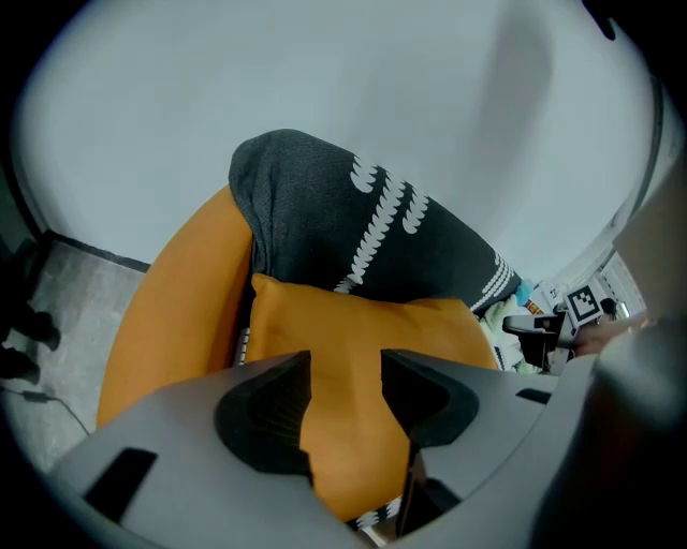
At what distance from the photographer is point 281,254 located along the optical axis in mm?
280

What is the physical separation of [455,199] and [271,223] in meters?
0.417

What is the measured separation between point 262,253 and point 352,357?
0.692 ft

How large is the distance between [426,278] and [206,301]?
45.0 cm

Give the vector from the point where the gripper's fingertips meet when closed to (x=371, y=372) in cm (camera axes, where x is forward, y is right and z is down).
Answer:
(8.4, 2.8, 7.8)

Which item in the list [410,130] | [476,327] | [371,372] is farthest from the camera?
[476,327]

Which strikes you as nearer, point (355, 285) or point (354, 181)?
point (354, 181)

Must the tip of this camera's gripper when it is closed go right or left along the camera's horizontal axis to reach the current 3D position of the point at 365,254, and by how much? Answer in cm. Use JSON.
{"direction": "right", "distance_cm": 3.4}

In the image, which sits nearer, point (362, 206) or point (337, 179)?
point (337, 179)

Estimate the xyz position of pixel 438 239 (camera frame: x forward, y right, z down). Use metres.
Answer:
(0.347, 0.220, -0.080)

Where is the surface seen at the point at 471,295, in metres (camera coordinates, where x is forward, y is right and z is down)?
(0.531, 0.490, 0.085)

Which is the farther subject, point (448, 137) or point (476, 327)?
point (476, 327)

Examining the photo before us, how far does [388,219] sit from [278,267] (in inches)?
8.90

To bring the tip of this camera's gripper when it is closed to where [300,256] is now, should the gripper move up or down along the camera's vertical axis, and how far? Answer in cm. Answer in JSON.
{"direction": "up", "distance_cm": 8.4}

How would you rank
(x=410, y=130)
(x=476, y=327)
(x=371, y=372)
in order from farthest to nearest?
(x=476, y=327) > (x=410, y=130) > (x=371, y=372)

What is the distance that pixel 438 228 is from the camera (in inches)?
13.16

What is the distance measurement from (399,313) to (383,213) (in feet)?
0.610

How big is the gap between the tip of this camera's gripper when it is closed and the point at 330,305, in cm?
14.2

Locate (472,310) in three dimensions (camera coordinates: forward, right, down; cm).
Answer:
(62.4, 58.8, 17.1)

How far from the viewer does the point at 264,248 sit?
0.814 feet

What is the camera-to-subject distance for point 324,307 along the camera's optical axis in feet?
0.790

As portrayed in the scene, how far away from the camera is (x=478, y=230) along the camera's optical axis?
1.338 feet

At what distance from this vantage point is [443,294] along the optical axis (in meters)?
0.469

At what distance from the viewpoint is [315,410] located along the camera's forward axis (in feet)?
0.478

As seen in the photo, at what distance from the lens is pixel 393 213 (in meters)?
0.290

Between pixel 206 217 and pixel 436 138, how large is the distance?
418 millimetres

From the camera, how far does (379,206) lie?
27.6 centimetres
